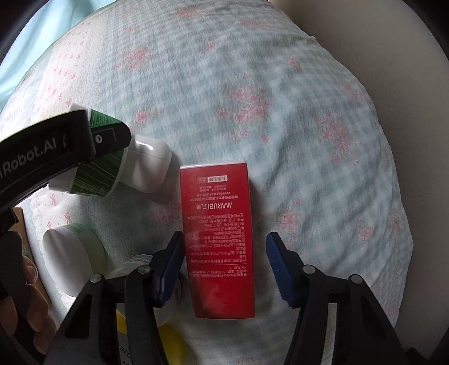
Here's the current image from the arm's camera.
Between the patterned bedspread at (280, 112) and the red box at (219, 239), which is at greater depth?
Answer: The patterned bedspread
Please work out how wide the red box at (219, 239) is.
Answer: Approx. 4.0 cm
